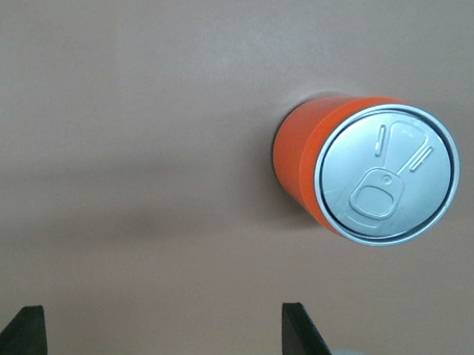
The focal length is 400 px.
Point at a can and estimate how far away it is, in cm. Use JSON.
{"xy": [371, 164], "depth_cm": 45.7}
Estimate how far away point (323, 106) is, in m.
0.535
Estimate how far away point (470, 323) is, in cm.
70.6
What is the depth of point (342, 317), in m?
0.709
